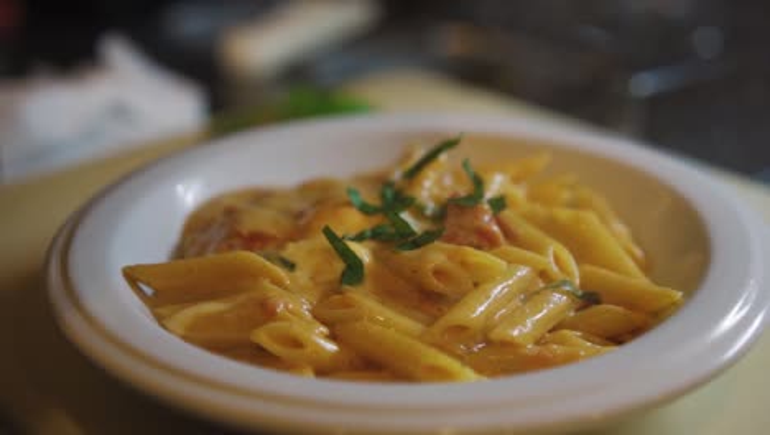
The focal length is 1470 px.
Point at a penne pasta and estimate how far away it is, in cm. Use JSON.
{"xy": [410, 275], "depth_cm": 45.0}
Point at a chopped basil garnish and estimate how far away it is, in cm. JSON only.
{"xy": [346, 257], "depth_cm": 45.1}
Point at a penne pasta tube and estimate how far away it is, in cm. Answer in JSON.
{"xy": [201, 277], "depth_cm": 45.1}
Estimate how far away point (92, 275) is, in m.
0.433
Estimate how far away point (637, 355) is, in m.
0.392
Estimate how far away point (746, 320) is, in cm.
41.0
